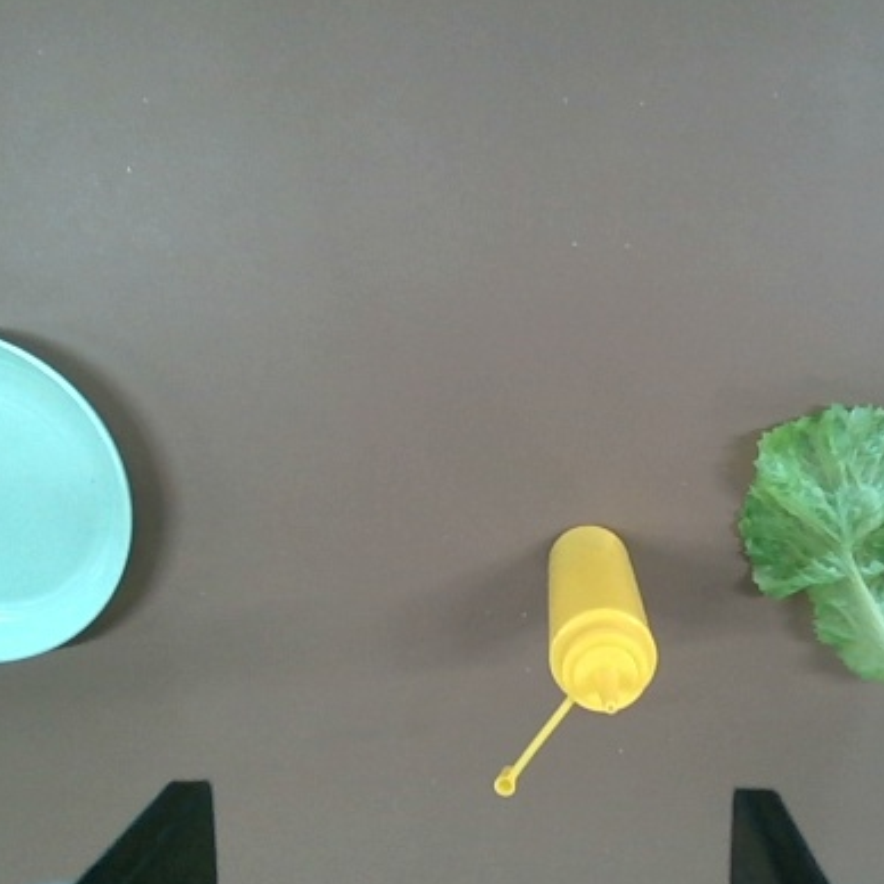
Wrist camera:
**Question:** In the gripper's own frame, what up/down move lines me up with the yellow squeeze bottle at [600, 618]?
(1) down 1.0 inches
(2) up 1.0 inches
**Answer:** 1

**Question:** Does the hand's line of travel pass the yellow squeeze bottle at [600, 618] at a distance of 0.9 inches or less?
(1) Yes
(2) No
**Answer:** 2

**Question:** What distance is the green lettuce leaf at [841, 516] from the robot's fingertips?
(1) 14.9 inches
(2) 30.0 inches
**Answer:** 1

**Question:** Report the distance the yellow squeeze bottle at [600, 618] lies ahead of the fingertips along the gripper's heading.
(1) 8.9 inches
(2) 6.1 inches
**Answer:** 1

